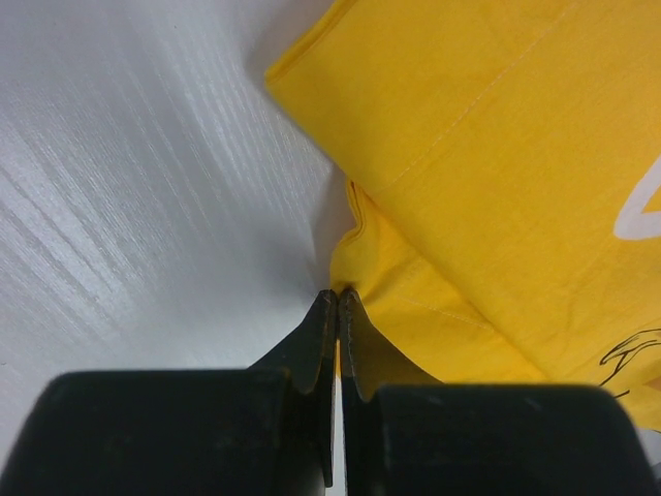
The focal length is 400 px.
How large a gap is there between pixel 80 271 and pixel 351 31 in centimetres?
10.2

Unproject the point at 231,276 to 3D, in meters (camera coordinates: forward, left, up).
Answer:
(0.132, 0.034, -0.009)

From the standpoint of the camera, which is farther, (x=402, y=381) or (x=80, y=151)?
(x=80, y=151)

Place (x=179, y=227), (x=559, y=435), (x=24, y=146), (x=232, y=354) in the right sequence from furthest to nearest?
1. (x=232, y=354)
2. (x=179, y=227)
3. (x=24, y=146)
4. (x=559, y=435)

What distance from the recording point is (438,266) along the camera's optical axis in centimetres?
15.0

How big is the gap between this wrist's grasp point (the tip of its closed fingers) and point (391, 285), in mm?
21

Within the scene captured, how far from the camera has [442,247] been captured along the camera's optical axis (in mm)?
146

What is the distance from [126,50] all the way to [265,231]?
2.36 inches

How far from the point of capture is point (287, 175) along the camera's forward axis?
0.120 metres

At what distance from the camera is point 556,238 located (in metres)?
0.157

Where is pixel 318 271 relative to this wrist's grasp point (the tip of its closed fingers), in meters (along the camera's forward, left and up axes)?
(-0.008, 0.007, 0.011)

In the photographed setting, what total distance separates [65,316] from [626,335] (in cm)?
23.7

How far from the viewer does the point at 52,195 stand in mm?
105

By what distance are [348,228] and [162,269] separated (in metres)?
0.060

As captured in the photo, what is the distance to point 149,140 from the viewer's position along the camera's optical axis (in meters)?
0.105

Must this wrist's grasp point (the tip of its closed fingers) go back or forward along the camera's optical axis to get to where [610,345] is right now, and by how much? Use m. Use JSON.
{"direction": "forward", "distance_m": 0.046}

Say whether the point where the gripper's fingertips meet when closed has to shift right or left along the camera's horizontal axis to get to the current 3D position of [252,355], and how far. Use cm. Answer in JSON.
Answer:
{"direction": "left", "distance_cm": 3.2}

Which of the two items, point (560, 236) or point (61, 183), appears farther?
point (560, 236)

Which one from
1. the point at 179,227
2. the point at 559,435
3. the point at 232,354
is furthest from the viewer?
the point at 232,354

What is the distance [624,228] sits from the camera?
0.532 feet

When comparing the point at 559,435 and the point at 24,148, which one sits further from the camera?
the point at 24,148

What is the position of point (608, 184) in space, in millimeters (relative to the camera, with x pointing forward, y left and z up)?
(149, -102, 24)

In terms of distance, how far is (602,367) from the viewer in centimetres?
20.3

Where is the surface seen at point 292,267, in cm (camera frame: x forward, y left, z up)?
(13.7, 1.5, -0.6)

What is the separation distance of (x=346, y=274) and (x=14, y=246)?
9.8 centimetres

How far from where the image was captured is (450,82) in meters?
0.118

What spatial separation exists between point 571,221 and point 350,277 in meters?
0.089
